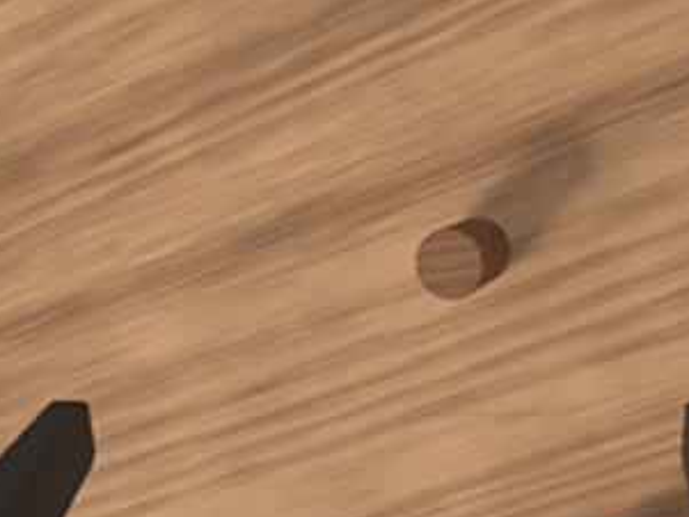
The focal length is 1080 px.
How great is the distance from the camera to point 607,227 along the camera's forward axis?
0.284 m

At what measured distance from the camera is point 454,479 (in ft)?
1.021

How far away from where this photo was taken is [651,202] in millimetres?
278

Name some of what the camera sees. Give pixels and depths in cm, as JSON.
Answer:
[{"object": "cylinder", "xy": [463, 257], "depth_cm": 27.2}]

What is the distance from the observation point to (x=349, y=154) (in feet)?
1.018

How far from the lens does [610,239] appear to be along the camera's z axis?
28.4cm

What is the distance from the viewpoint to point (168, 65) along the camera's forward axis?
12.95 inches

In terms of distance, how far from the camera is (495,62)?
0.950 ft
